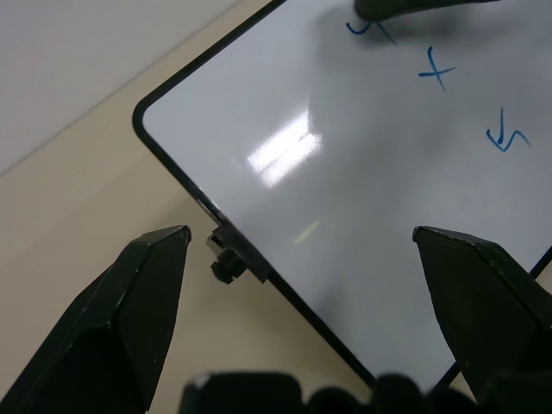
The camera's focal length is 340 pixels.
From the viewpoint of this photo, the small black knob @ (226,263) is 13.6 cm away.
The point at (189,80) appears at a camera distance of 16.3 cm.
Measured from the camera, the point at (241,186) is 15.9 cm away.
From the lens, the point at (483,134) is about 18.5 cm away.
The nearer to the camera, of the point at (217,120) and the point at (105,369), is the point at (105,369).
